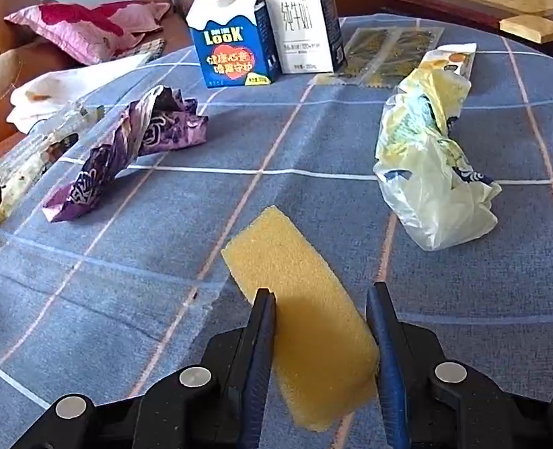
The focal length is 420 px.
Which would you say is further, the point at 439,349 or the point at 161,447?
the point at 439,349

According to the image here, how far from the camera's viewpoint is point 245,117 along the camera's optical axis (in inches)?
12.82

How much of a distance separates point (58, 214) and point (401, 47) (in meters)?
0.321

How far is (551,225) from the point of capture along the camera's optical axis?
16.9 centimetres

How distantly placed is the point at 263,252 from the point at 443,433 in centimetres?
9.2

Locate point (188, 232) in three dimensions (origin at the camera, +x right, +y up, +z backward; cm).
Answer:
(-5.0, -0.5, -23.6)

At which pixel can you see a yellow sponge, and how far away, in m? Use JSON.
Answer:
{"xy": [302, 292], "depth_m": 0.123}

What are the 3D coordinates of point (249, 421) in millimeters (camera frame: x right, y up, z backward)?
(-6, -39, -76)

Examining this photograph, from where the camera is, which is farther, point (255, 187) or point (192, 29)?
point (192, 29)

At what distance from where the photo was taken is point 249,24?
1.093 feet

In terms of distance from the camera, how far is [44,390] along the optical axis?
170mm

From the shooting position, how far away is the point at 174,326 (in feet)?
0.615

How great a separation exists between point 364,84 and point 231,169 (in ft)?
0.451

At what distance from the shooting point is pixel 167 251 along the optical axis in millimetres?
228

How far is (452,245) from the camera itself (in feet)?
0.595

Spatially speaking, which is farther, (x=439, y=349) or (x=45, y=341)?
(x=45, y=341)

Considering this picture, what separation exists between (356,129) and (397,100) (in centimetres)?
4.3

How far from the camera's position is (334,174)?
0.246 m
